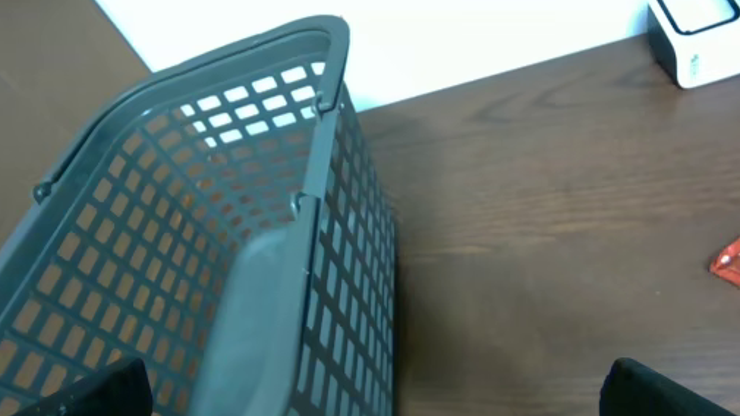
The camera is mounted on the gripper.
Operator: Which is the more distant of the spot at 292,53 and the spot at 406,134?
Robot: Farther: the spot at 406,134
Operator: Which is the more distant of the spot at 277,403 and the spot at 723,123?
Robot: Farther: the spot at 723,123
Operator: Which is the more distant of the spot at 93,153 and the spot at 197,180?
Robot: Farther: the spot at 197,180
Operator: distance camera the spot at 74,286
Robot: About 16.8 inches.
